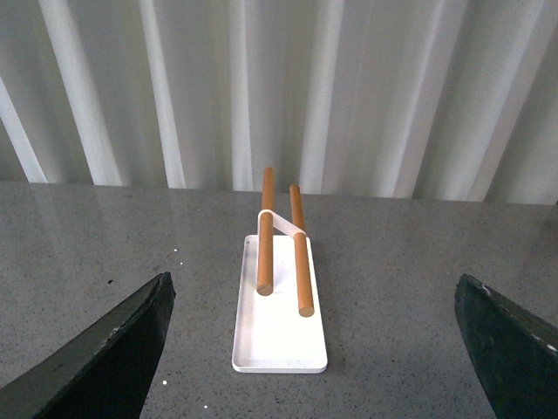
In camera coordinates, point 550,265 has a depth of 0.56 m.
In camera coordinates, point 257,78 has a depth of 0.60 m.
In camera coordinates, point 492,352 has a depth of 0.08 m.
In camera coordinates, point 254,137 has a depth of 0.66 m.
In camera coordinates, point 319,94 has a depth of 0.62 m.
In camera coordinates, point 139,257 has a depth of 0.54 m.
